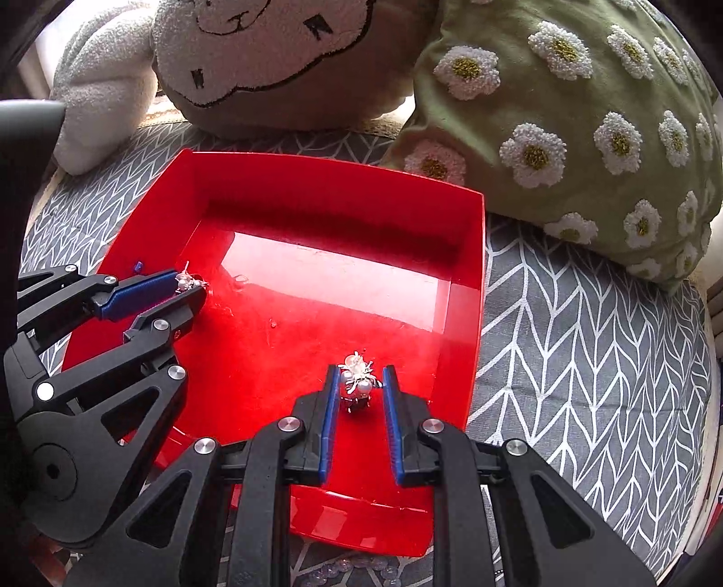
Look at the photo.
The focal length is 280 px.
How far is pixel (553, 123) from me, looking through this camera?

117 mm.

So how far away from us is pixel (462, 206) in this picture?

147 mm.

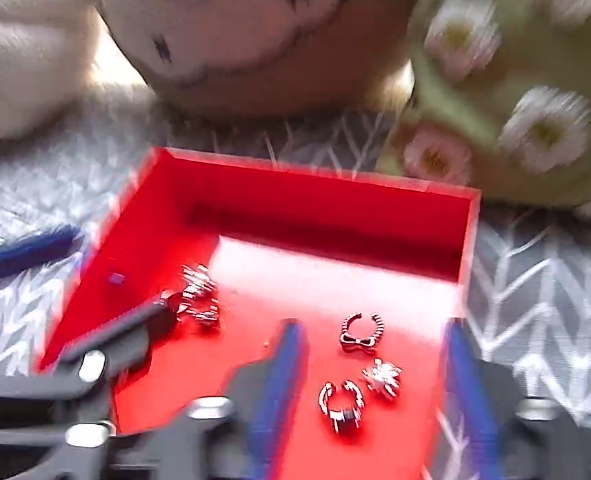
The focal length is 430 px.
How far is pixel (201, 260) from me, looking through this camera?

290 mm.

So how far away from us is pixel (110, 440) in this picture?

73 mm.

